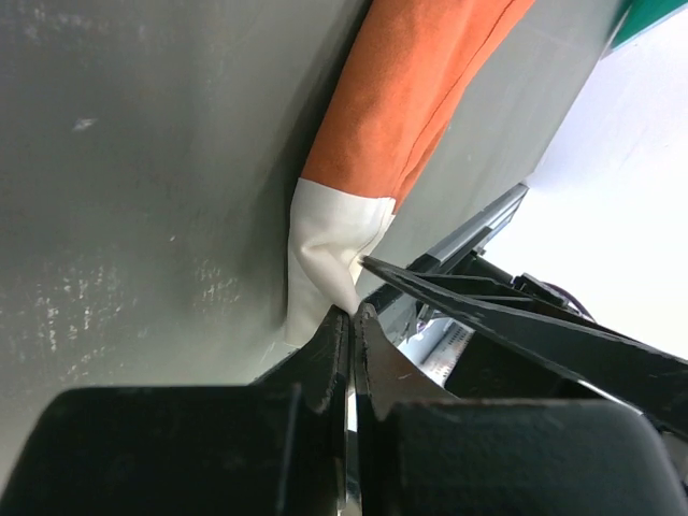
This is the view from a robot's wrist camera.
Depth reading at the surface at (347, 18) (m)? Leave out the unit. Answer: 0.120
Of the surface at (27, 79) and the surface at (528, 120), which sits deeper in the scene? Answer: surface at (528, 120)
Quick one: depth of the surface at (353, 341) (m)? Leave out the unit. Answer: 0.112
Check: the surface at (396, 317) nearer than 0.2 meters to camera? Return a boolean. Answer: False
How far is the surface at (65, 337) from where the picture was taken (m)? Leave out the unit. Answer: 0.101
